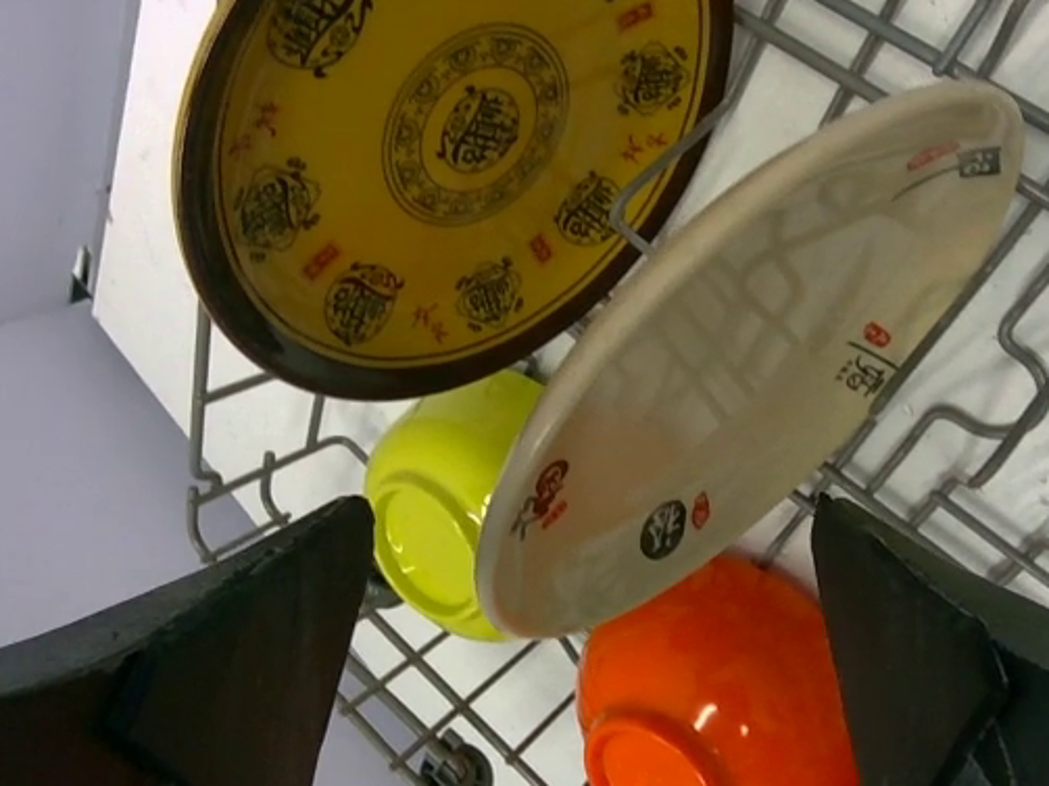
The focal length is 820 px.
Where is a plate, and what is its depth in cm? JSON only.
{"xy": [735, 361], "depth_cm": 18.3}
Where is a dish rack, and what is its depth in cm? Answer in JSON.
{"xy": [434, 751], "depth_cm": 32.2}
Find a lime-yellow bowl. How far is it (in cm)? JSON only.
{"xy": [434, 470], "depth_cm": 28.6}
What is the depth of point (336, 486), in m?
0.429
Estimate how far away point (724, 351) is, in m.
0.174
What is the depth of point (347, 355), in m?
0.213
